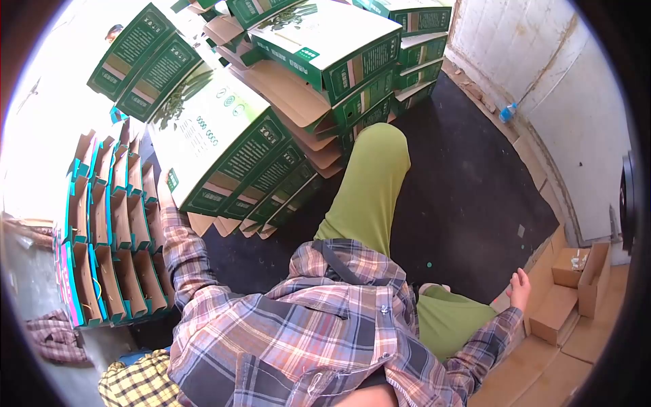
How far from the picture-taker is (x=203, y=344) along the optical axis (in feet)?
0.458

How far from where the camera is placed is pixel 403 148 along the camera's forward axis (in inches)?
16.45

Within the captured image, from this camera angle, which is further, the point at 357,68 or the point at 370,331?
the point at 357,68

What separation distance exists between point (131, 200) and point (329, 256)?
48.90 inches

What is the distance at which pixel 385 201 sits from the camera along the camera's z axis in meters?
0.434

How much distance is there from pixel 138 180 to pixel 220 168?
3.761ft

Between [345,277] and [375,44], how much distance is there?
506 millimetres

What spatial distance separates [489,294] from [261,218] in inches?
40.88

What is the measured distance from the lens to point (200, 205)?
390 millimetres

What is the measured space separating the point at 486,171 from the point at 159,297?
1.758 metres

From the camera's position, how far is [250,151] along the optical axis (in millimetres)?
394

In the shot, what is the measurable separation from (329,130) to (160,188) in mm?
456

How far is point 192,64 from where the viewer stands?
1.360 feet

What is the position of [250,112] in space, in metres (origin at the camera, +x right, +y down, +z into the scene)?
(-0.127, -0.166, 0.343)

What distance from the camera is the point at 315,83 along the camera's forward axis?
1.301 feet

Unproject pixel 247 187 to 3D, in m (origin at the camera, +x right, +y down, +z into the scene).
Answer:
(-0.177, -0.037, 0.488)

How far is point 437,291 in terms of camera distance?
1.847ft

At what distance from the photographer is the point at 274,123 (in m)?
0.383

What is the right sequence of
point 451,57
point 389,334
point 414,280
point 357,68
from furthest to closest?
point 451,57 → point 414,280 → point 357,68 → point 389,334

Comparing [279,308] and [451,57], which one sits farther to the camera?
[451,57]

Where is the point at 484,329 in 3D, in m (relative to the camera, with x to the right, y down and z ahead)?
(0.359, 0.277, 0.279)

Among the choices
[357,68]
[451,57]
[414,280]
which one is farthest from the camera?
[451,57]
